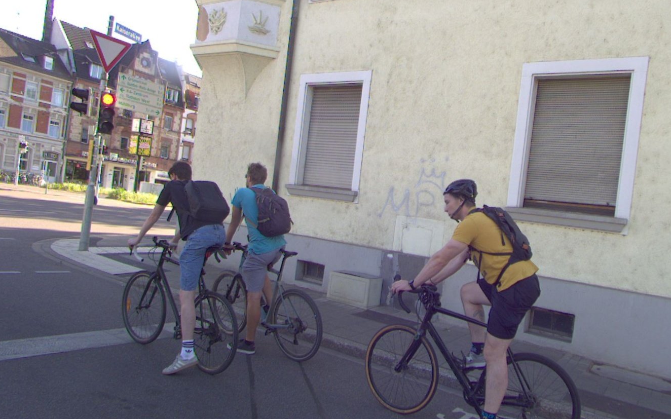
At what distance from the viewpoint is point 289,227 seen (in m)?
5.09

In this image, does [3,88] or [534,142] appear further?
[3,88]

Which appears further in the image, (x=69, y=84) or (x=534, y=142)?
(x=69, y=84)

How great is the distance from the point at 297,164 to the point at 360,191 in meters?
1.47

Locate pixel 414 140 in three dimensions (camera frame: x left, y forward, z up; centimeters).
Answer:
(-122, 757, 102)

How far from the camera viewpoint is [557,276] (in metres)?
6.09

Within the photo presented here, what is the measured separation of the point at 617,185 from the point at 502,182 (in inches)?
57.0

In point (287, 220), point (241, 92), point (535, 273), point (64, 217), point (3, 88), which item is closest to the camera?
point (535, 273)

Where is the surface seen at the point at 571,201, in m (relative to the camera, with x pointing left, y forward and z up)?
(-3.11, 6.30, 0.10)

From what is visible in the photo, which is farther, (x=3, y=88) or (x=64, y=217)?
(x=3, y=88)

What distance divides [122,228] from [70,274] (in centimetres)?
914

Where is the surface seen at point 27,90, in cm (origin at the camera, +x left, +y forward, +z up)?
(3129, 5495, 1168)

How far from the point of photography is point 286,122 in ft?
30.1

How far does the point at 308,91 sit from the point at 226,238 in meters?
4.99

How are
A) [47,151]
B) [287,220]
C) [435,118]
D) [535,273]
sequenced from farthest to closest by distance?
[47,151] > [435,118] > [287,220] > [535,273]

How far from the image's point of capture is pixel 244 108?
996 cm

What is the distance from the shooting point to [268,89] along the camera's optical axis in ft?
31.3

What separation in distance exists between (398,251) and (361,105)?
7.81 ft

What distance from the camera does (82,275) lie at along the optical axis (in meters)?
8.42

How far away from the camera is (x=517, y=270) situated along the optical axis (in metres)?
3.40

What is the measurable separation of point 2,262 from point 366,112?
6.31 metres

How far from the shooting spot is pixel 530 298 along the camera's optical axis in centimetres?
335

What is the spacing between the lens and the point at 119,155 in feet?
201
